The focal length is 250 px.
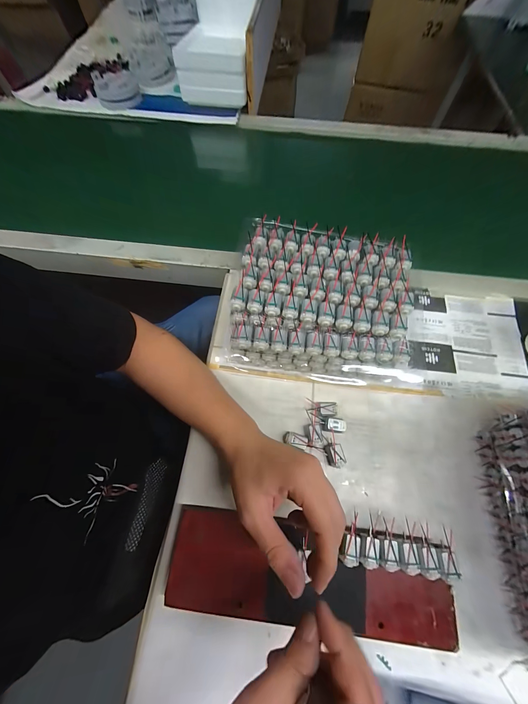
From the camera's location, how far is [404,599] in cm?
25.3

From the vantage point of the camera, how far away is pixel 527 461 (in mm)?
272

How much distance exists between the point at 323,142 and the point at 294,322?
59.0 cm

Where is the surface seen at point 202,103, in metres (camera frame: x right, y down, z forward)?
(-0.149, -0.605, 0.604)

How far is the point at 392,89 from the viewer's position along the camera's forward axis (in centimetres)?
133.6

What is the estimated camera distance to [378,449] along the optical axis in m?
0.33

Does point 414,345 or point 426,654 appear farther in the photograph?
point 414,345

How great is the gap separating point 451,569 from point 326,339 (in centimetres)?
26.9

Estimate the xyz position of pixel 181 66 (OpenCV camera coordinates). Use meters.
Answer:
(-0.184, -0.637, 0.552)

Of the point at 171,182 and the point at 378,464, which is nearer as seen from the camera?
the point at 378,464

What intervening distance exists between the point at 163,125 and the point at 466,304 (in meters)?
0.81

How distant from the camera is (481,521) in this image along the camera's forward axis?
0.981ft

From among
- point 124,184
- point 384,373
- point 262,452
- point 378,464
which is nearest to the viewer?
point 262,452

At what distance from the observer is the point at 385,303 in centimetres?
31.0

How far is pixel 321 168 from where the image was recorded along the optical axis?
0.70m

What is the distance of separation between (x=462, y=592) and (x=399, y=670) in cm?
10.3

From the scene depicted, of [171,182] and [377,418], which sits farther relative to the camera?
[171,182]

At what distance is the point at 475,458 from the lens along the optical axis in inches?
12.84

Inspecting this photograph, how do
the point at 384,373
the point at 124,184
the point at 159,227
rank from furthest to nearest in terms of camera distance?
the point at 159,227, the point at 124,184, the point at 384,373

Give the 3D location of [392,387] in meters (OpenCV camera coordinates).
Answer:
(0.186, 0.052, 0.359)

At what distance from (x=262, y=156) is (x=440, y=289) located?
59.2cm

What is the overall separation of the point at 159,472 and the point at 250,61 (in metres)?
0.84

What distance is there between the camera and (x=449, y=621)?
0.810ft
